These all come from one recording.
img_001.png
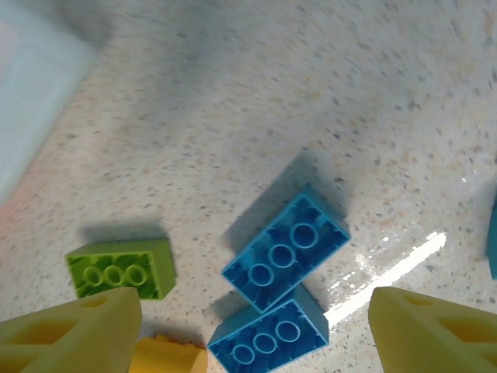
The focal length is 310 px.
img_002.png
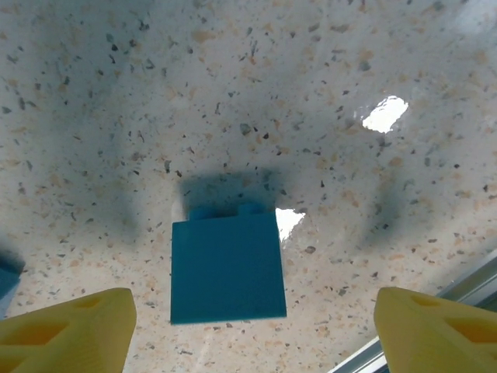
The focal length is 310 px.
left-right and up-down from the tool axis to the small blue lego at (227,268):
Left 0.3 inches, up 0.5 inches.
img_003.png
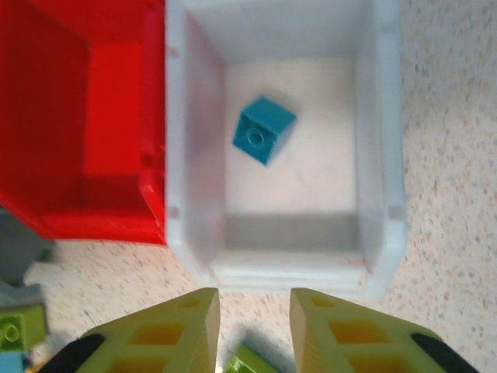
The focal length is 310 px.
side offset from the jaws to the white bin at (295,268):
Right 1.0 inches.
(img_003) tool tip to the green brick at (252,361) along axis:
2.8 inches.
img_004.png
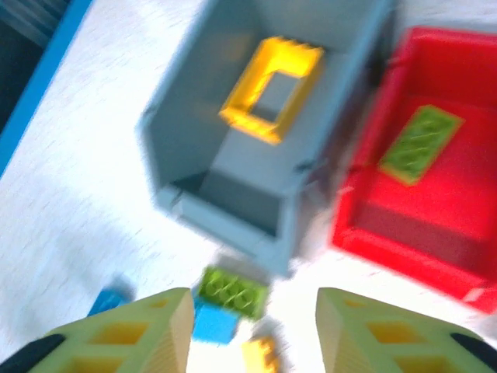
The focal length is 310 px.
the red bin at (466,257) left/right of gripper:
Right.
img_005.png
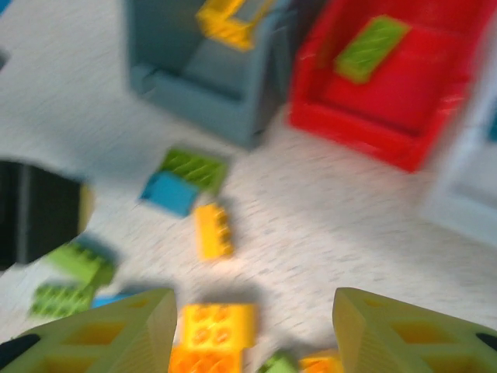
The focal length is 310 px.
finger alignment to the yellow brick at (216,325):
Left 1.1 inches, down 4.9 inches.
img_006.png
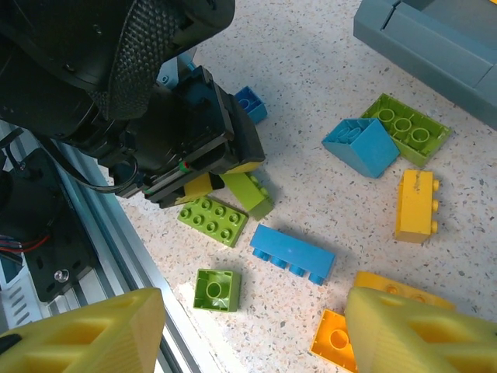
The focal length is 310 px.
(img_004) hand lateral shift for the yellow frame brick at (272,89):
Right 0.9 inches.
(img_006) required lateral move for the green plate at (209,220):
Left.
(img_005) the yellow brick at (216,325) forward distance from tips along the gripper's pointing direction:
3.7 inches.
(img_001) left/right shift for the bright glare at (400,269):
Right 3.1 inches.
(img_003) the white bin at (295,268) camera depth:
7.2 inches.
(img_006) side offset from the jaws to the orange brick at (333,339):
Right 2.2 inches.
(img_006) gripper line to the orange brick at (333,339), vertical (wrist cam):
Down 4.5 inches.
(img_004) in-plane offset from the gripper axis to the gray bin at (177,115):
Left 2.6 inches, up 0.4 inches.
